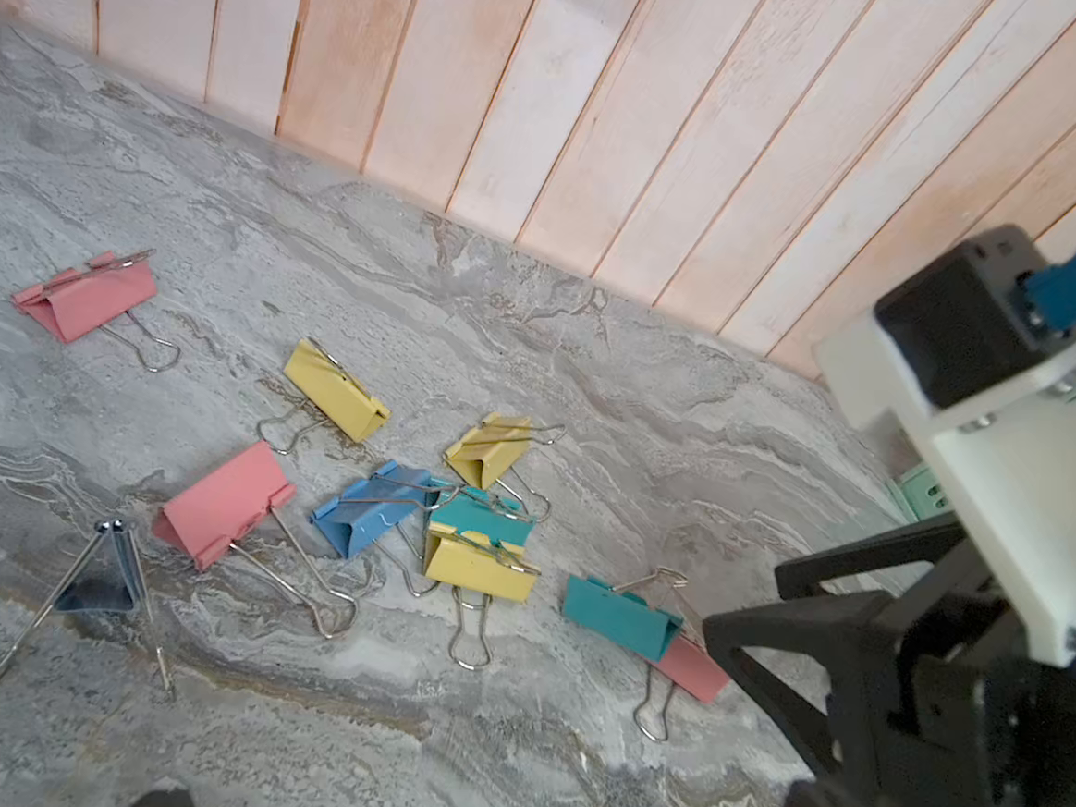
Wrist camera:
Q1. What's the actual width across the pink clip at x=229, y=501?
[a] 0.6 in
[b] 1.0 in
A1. b

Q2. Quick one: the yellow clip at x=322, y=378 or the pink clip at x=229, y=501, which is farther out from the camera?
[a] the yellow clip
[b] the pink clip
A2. a

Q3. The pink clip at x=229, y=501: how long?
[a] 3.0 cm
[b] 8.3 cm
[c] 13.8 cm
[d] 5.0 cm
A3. d

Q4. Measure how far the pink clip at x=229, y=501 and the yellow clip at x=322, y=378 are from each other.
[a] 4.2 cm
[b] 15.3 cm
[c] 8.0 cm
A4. c

